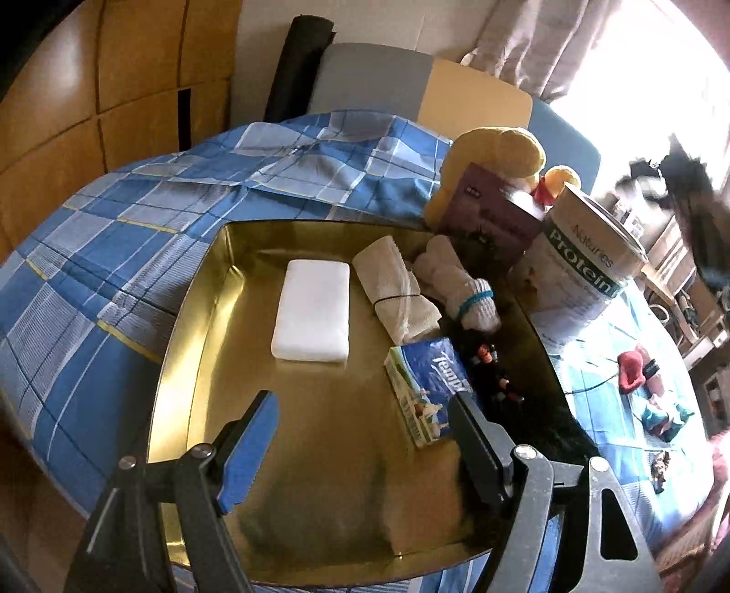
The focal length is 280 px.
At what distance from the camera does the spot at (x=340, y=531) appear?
13.7 centimetres
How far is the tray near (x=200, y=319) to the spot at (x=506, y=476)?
22.1 centimetres
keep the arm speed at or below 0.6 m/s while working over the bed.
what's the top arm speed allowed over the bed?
0.6 m/s
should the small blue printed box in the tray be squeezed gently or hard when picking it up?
gently
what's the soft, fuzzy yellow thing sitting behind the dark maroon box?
toy
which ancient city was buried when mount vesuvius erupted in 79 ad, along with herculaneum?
pompeii
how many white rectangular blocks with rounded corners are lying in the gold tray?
just one
